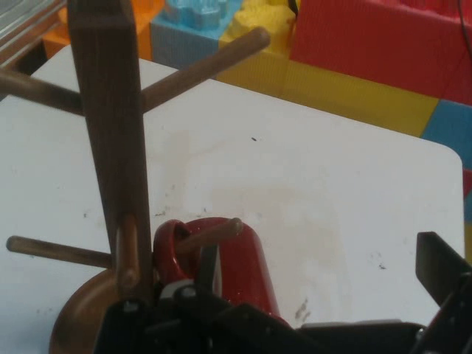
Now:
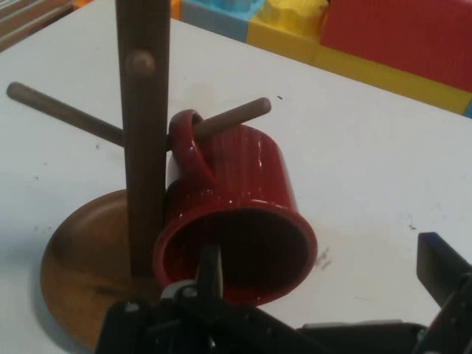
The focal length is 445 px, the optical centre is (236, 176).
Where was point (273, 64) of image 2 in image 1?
[246, 101]
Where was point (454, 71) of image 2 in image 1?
[419, 79]
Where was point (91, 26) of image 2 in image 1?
[66, 78]
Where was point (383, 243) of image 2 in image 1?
[357, 287]
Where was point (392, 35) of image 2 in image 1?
[358, 49]
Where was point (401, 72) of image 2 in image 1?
[369, 82]
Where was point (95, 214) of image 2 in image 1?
[92, 295]
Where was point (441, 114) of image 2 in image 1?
[405, 140]
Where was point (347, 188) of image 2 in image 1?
[322, 232]
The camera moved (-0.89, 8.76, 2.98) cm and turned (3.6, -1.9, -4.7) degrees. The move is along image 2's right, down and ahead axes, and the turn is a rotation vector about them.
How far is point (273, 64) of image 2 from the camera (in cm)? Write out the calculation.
Same point in image 1: (246, 101)
Lens distortion: small
Corrected for the turn = (246, 101) rotated by (-3.6, 1.9, 4.7) degrees = (266, 131)
Parallax in y = 131 - 64 = 67 px
Pixels from centre = 131 - 176 = -45 px
Depth = (focal length * move down - pixels from centre * move ahead) / parallax = (445 * 8.76 - (-45) * 2.98) / 67 = (3898.2 - (-134.1)) / 67 = 4032.3 / 67 = 60.2 cm
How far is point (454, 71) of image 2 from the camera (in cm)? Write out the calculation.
Same point in image 1: (419, 79)
Lens distortion: small
Corrected for the turn = (419, 79) rotated by (-3.6, 1.9, 4.7) degrees = (441, 123)
Parallax in y = 123 - 71 = 52 px
Pixels from centre = 123 - 176 = -53 px
Depth = (focal length * move down - pixels from centre * move ahead) / parallax = (445 * 8.76 - (-53) * 2.98) / 52 = (3898.2 - (-157.94)) / 52 = 4056.14 / 52 = 78.0 cm
